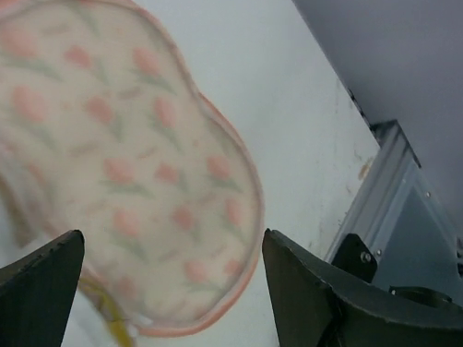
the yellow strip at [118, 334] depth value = 10 in
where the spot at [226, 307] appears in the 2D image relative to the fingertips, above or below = below
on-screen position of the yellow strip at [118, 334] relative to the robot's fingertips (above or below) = below
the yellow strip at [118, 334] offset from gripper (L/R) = 2 in to the left
